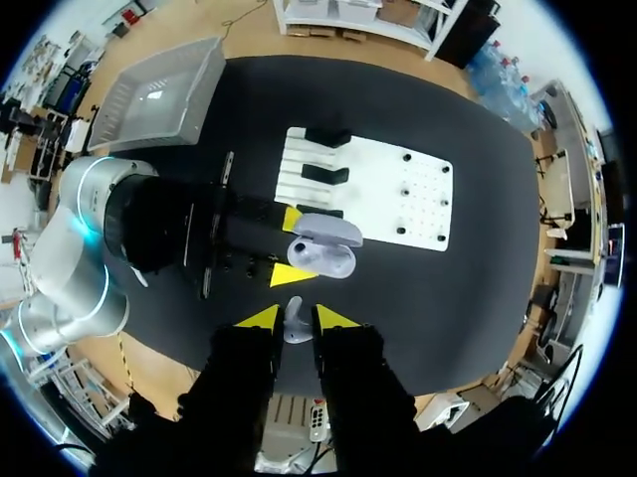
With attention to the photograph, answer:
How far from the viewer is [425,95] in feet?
1.005

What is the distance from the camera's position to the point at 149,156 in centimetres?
32.8

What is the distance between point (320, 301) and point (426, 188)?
0.832 feet

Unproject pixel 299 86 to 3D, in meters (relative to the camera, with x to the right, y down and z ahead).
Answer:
(-0.012, -0.264, 0.317)

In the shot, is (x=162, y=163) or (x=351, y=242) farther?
(x=162, y=163)

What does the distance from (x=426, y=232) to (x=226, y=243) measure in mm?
296

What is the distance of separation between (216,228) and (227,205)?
0.067ft

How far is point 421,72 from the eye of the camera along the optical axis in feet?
3.376

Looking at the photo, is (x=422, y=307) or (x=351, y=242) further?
(x=422, y=307)

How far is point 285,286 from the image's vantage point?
1.046 feet

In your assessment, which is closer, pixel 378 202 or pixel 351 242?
pixel 351 242

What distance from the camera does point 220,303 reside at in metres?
0.322

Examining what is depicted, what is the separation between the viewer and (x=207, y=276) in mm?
168

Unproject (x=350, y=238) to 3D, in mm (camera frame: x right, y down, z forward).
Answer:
(30, 4, 138)

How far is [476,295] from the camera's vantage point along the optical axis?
0.304 metres

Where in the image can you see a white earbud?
[296,322]

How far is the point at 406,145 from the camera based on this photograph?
309mm

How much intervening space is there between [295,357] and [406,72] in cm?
169.7
